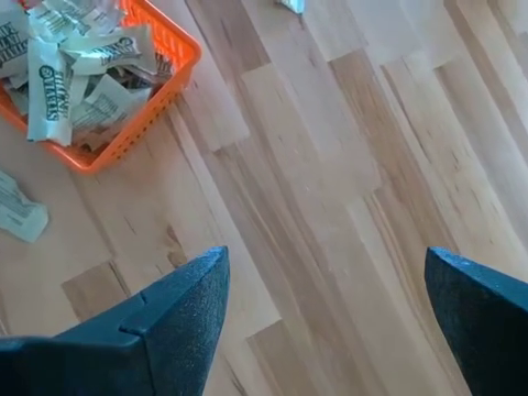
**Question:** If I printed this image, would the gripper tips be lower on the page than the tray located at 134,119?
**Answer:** yes

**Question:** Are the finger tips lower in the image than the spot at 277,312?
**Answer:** no

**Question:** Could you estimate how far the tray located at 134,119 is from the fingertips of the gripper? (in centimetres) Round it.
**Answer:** 19

